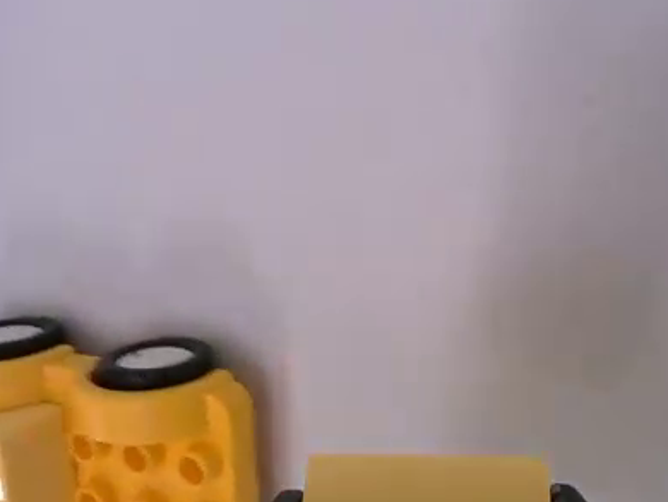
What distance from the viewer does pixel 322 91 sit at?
147 millimetres

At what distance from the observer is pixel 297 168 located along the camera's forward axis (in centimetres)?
15.4

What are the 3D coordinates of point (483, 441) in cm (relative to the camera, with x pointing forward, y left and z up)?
(14.7, -3.4, -4.3)

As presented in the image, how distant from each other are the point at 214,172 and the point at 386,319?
0.05 meters

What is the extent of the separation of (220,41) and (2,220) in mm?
87

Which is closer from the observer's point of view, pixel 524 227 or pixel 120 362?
pixel 524 227

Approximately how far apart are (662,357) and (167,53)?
0.13 m

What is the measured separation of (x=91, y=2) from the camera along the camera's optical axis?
0.17m

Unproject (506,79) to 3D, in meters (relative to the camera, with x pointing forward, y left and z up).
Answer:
(0.130, -0.034, 0.034)

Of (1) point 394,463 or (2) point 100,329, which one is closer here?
(1) point 394,463

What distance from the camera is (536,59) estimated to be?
12.6 centimetres

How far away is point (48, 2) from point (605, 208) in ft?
0.46

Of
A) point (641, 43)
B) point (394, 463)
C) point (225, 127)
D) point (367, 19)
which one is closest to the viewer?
point (394, 463)

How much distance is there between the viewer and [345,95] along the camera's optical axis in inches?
5.71

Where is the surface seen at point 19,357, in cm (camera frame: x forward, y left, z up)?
(17.3, 7.6, -2.6)

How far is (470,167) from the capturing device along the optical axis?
5.36 inches

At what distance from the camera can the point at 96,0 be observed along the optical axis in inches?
6.63

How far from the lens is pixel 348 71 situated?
14.4 centimetres

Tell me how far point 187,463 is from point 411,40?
4.16 inches

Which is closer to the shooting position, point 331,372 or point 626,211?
point 626,211

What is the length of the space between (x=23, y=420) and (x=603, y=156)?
0.14 m

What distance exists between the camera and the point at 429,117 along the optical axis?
0.453 ft

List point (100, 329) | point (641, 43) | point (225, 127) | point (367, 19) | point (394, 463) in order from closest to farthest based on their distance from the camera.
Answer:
point (394, 463) → point (641, 43) → point (367, 19) → point (225, 127) → point (100, 329)
